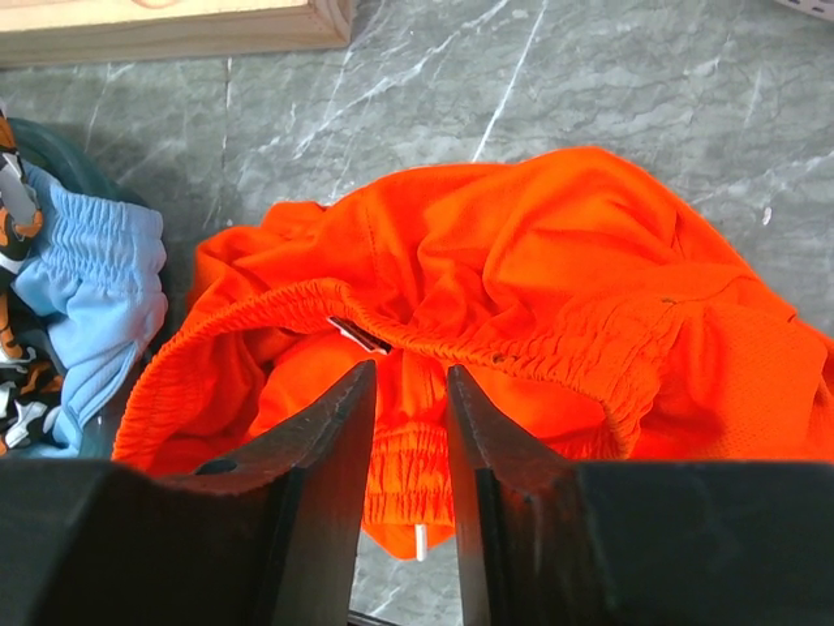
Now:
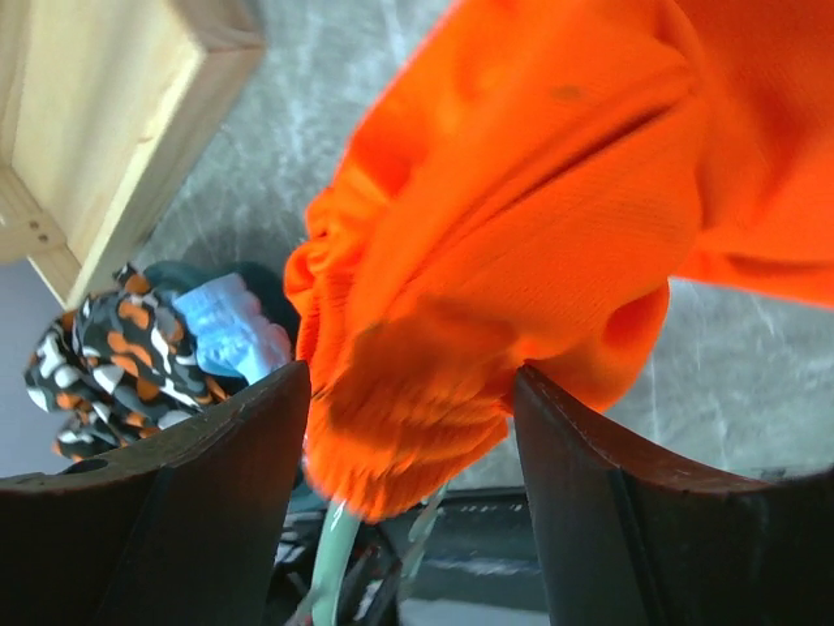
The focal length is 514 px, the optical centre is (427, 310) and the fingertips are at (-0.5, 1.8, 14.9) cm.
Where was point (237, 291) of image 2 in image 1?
[153, 235]
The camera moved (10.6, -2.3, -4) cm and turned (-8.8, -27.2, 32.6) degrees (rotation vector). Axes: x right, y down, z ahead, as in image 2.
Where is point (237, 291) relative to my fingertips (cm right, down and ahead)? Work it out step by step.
Same point in image 1: (153, 235)
Lens distortion: small
With the camera's turn undone = (153, 235) rotated by (8.8, 27.2, -32.6) degrees = (388, 250)
Disparity in x = 388 − 237 = 151 px
Pixels from centre = 388 − 427 = -39 px
Depth = (focal length × move right − pixels from centre × move ahead) ÷ disparity = (514 × 10.6 − (-39) × (-4)) ÷ 151 = (5448.4 − 156) ÷ 151 = 5292.4 ÷ 151 = 35.0 cm
Right of the camera = (x − centre x) × depth ÷ focal length = (237 − 427) × 35.0 ÷ 514 = -12.9 cm
Down from the camera = (y − centre y) × depth ÷ focal length = (291 − 310) × 35.0 ÷ 514 = -1.3 cm
From the fingertips = (right, down, depth) − fingertips = (-12.9, -1.3, 35.0) − (-0.5, 1.8, 14.9) = (-12.4, -3.1, 20.1) cm
Between the fingers? no
